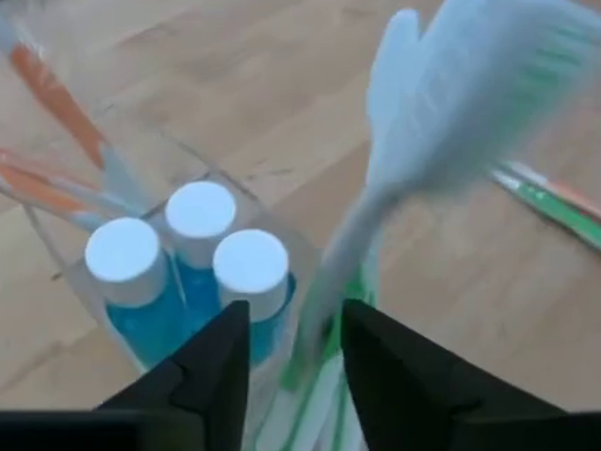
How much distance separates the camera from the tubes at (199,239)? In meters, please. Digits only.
0.131
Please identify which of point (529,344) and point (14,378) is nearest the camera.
point (14,378)
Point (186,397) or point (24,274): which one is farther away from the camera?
point (24,274)
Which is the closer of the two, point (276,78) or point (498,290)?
point (498,290)
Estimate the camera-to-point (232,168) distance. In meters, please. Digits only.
0.275
